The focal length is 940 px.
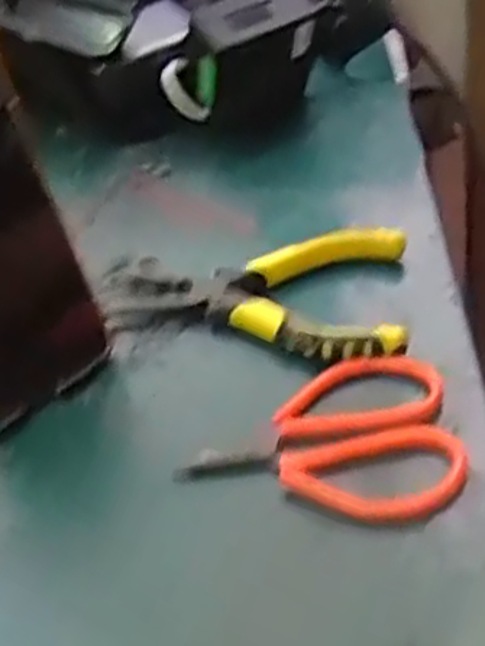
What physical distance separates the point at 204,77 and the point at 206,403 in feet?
0.69

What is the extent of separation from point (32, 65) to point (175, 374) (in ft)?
0.77

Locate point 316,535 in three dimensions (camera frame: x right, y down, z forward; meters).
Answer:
(0.031, 0.088, 0.392)

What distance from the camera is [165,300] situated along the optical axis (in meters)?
0.47

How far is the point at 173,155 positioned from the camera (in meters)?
0.58

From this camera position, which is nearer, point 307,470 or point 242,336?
point 307,470

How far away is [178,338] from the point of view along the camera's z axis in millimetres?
464

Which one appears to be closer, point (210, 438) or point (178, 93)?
point (210, 438)

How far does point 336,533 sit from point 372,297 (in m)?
0.14

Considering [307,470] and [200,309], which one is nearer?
[307,470]

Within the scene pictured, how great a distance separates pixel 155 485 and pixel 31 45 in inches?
11.58

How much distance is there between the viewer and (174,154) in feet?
1.90

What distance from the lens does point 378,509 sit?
36.7 centimetres

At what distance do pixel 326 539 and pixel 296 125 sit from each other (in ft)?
0.96

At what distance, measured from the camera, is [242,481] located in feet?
1.32

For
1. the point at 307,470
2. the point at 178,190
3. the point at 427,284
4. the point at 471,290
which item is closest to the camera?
the point at 307,470

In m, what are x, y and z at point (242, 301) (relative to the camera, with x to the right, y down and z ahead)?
(0.000, -0.010, 0.454)

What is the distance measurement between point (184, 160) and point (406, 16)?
32.8 cm

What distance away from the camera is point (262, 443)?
395 millimetres

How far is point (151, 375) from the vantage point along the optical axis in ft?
1.48

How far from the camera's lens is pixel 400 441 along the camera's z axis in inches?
15.28

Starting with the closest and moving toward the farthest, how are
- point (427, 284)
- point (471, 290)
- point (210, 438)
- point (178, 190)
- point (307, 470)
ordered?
point (307, 470) < point (210, 438) < point (427, 284) < point (178, 190) < point (471, 290)

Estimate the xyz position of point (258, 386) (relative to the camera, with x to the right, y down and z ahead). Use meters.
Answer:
(0.008, 0.029, 0.440)
